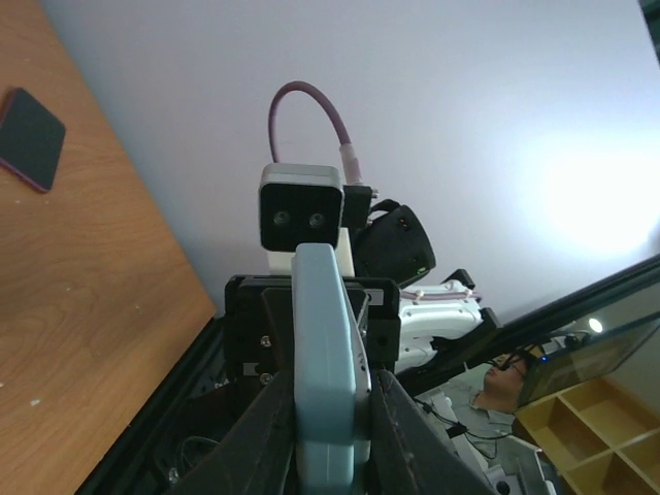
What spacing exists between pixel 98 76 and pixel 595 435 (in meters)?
4.431

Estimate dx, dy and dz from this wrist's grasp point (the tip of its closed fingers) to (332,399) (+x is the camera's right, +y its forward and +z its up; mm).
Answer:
(0, -17, 6)

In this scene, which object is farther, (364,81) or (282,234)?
(364,81)

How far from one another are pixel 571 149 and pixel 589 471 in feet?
12.903

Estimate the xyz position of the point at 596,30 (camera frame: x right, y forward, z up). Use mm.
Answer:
(480, 710, 388)

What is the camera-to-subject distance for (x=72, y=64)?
0.673 metres

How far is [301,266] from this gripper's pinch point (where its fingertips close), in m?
0.038

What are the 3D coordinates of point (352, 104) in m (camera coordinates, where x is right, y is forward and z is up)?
(0.046, 0.733, 0.262)

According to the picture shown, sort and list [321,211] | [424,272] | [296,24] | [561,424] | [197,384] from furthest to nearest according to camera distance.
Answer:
[561,424]
[296,24]
[197,384]
[424,272]
[321,211]

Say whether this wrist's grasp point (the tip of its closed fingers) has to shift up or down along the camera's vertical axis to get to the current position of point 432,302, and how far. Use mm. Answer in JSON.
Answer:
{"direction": "down", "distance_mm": 25}

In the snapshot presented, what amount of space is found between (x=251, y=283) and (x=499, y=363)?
2.275 feet

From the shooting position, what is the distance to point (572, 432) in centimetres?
365.0

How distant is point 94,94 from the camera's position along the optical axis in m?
0.728

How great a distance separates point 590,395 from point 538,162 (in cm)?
393.4

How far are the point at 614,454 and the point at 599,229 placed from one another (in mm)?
3805

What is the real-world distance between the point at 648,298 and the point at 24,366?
0.943 m

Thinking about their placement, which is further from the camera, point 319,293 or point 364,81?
point 364,81

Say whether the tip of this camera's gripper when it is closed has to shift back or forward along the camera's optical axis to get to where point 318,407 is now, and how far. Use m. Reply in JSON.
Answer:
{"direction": "back", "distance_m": 0.017}

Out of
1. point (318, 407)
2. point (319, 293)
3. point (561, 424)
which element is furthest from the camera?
point (561, 424)

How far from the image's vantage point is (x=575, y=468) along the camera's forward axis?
3.474m

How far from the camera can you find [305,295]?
0.341 ft

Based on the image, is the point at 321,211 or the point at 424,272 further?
the point at 424,272

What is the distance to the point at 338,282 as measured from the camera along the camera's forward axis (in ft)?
0.362

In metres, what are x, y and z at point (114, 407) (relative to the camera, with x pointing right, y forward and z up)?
(-0.216, 0.408, -0.162)

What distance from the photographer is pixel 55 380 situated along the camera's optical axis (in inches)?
14.04

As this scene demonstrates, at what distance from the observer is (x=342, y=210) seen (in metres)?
0.212

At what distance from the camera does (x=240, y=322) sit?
224 mm
